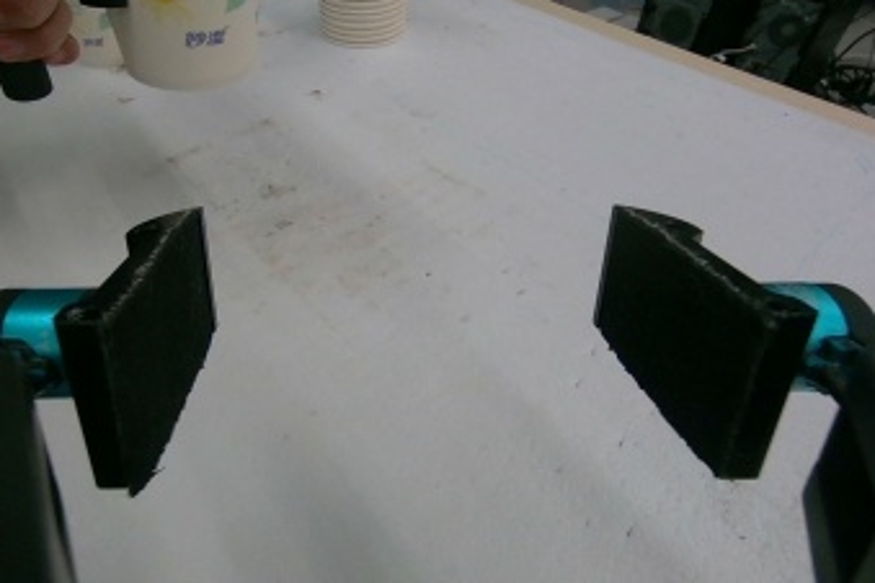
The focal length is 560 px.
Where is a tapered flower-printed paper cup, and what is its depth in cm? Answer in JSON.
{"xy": [189, 21], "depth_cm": 19.5}
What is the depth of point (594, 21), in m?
0.48
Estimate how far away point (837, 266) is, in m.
0.27
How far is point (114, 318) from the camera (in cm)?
7.0
